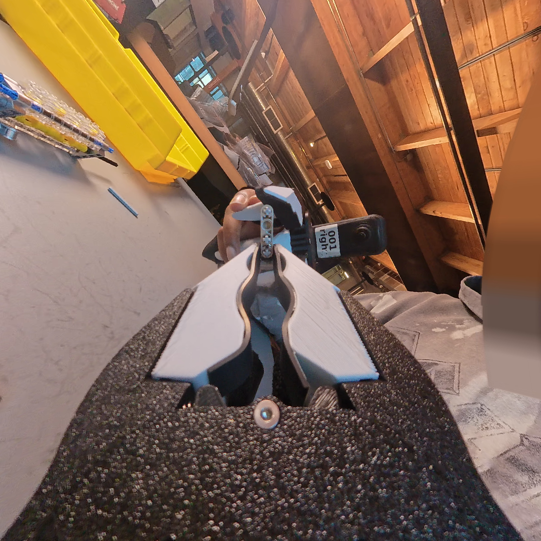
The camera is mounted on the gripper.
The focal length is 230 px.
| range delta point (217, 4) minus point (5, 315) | 14 ft |
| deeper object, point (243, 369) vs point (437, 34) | point (437, 34) |
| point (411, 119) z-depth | 11 ft |
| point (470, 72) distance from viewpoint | 8 ft |
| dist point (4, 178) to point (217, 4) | 22 ft |
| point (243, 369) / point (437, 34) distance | 11 ft |
